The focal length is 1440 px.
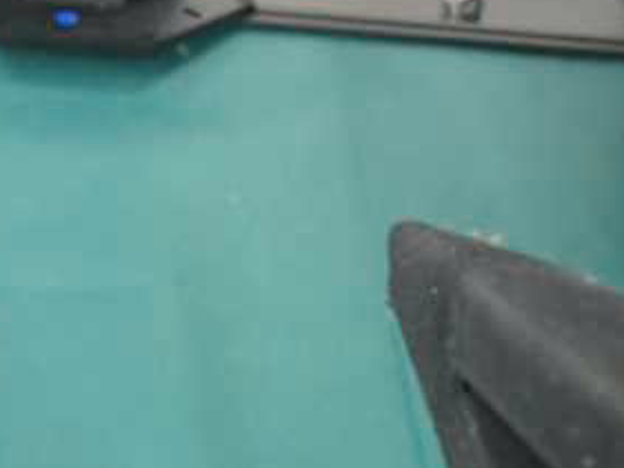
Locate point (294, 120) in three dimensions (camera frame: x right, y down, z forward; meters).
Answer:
(-0.009, -0.056, 0.715)

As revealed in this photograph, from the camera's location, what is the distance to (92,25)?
2.364 feet

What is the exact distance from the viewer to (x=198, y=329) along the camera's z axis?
578 millimetres

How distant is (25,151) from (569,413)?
1.860ft

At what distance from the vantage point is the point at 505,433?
133 millimetres

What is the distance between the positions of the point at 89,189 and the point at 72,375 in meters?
0.122

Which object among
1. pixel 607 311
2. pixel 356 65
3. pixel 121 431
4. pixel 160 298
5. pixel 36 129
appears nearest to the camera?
pixel 607 311

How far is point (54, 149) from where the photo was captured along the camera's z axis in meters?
0.657

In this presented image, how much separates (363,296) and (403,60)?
0.208 metres

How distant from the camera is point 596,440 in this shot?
10.3 cm

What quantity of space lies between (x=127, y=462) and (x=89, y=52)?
0.275 m

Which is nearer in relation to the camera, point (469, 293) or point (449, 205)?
point (469, 293)

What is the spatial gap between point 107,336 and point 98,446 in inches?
2.37

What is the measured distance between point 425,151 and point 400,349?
0.151 metres

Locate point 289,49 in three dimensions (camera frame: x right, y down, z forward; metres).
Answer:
(-0.012, -0.098, 0.769)

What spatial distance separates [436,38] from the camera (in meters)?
0.795

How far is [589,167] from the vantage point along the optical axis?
2.396ft

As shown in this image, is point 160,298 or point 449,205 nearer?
point 160,298

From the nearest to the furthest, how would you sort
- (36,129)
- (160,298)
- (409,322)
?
(409,322) < (160,298) < (36,129)

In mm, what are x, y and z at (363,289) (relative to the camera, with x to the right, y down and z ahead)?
(21, 23, 618)

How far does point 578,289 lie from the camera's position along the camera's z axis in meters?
0.127

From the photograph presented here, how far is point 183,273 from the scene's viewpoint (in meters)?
0.603

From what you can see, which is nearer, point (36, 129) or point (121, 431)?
point (121, 431)
